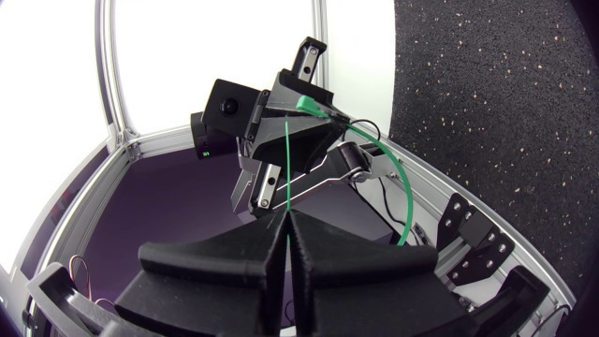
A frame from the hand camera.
Question: Depth comparison between the point at [261, 53] and the point at [450, 143]: which is farther?
Answer: the point at [261, 53]

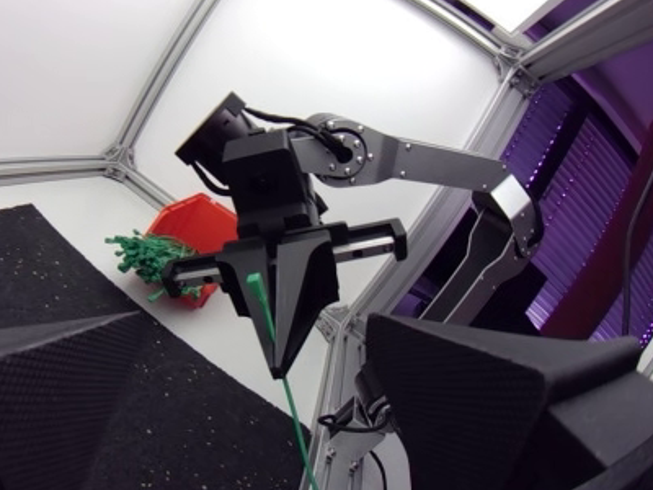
Question: Depth comparison between the point at [84, 414] and the point at [366, 280]: which is farther?
Answer: the point at [366, 280]

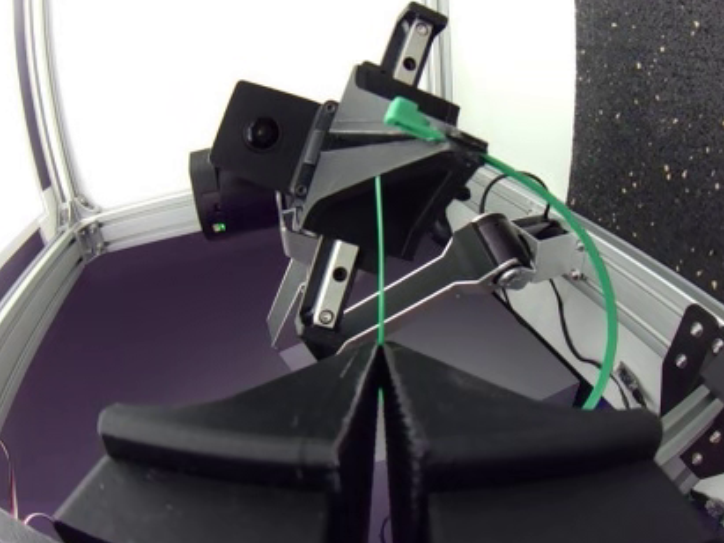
Question: Depth comparison between the point at [647, 249] and the point at [687, 113]: which is farther?
Answer: the point at [647, 249]

